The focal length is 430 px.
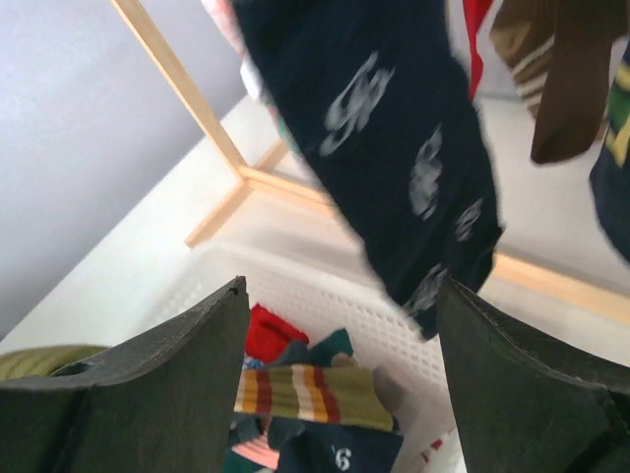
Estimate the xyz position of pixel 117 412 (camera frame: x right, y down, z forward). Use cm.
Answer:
(-2.8, 2.5, 6.3)

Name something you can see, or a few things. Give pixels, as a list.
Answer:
- navy patterned sock (390, 128)

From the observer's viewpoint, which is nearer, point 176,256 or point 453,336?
point 453,336

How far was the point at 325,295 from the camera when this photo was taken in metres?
0.406

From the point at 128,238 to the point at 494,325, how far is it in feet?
2.309

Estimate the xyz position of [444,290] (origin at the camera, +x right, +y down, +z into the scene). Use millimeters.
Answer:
(42, 17, 134)

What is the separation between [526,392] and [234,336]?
82 mm

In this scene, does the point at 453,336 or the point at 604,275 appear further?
the point at 604,275

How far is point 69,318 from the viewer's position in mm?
644

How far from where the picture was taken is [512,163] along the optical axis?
523 mm

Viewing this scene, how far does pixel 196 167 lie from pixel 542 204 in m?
0.563

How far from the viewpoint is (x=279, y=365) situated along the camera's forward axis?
395 millimetres

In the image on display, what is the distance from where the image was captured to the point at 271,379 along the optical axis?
33.7 centimetres

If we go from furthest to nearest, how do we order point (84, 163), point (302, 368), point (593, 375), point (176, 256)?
point (84, 163) > point (176, 256) > point (302, 368) > point (593, 375)

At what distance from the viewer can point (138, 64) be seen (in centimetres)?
75.5

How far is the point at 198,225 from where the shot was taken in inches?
25.25

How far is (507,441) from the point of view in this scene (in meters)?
0.082

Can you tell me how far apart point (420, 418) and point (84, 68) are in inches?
27.86
